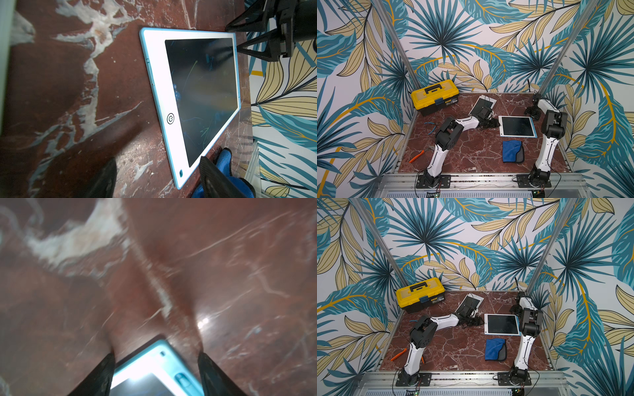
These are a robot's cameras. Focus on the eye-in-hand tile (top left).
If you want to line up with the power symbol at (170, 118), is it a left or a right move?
Right.
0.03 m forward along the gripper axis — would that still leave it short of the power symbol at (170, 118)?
Yes.
